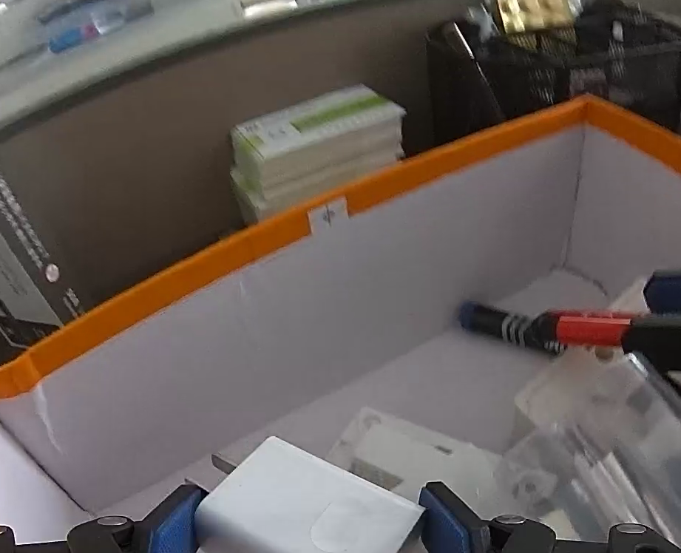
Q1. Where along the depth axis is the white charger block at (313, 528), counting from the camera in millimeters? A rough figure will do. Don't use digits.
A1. one hundred nineteen millimetres

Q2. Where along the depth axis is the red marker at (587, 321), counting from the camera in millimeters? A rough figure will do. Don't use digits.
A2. one hundred seventy-six millimetres

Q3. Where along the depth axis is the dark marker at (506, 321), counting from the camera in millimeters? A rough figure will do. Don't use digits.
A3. two hundred fifty-three millimetres

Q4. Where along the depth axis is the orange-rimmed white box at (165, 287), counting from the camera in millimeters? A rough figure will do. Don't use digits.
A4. one hundred seventy-four millimetres

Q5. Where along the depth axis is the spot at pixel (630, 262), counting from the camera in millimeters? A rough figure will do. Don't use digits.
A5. two hundred fifty millimetres

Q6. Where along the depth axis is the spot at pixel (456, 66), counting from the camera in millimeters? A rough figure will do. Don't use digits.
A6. three hundred six millimetres

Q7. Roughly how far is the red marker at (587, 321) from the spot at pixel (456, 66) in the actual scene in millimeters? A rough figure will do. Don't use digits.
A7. one hundred ninety-one millimetres

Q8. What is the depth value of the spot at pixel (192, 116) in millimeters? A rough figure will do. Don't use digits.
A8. three hundred thirteen millimetres

